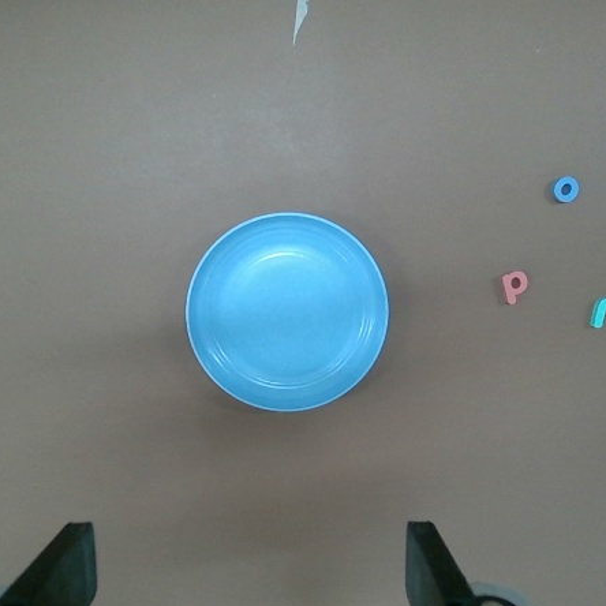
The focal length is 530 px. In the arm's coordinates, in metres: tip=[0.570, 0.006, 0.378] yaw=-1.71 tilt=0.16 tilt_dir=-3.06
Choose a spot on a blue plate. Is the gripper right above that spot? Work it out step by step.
Blue plate: pixel (288, 294)
Spot straight below the gripper: (260, 303)
Offset right in the picture ~ 0.028 m
Offset up in the picture ~ 0.008 m
Picture right, in the arm's axes = (cos(yaw), sin(yaw)) = (cos(-1.71), sin(-1.71)) = (-0.139, -0.990)
Picture up, in the arm's axes = (-sin(yaw), cos(yaw)) = (0.990, -0.139)
Move = offset right * picture right + offset up * picture up = 0.028 * (-0.139, -0.990) + 0.008 * (0.990, -0.139) = (0.004, -0.029) m
New position = tip + move = (0.570, 0.006) + (0.004, -0.029) = (0.574, -0.023) m
Distance to move = sqrt(0.004**2 + (-0.029)**2) = 0.029 m
Lined up (within 0.02 m)? 0.029 >= 0.02, so no
